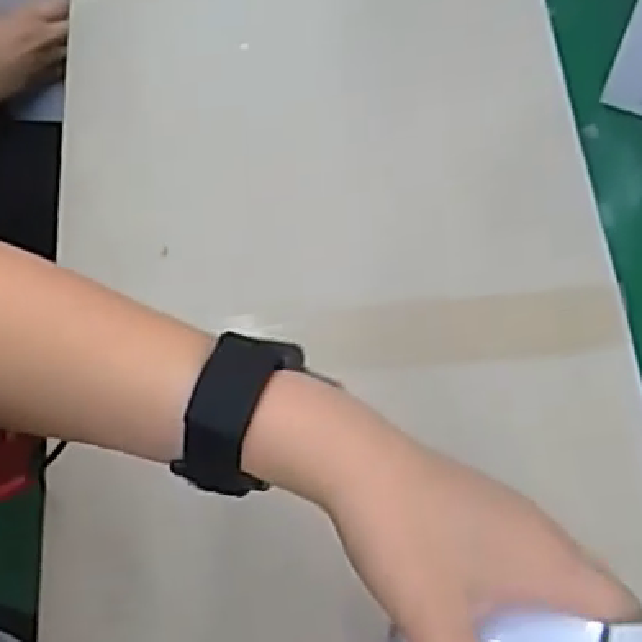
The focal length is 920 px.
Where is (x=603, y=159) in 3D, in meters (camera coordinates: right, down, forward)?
(0.199, -0.113, 0.671)

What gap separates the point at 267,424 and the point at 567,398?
1.002ft

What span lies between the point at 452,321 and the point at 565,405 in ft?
0.28

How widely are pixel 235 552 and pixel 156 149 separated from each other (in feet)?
0.98

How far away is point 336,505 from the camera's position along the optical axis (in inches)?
11.77

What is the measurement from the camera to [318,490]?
0.30 metres

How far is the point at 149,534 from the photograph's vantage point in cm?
49.2

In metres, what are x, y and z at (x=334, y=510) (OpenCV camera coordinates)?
(0.004, 0.062, 0.299)

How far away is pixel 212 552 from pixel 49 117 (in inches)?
19.29

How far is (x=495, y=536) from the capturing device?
0.31 meters

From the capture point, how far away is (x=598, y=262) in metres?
0.59

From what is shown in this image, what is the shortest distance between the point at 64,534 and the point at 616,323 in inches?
13.37

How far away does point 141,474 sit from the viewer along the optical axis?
1.632ft

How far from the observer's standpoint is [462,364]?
0.56m

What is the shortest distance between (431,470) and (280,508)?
0.19 meters

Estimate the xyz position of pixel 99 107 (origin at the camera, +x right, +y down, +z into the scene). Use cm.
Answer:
(-15.9, -15.2, 65.9)

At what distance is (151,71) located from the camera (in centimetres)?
66.7

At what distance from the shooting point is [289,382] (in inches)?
12.58
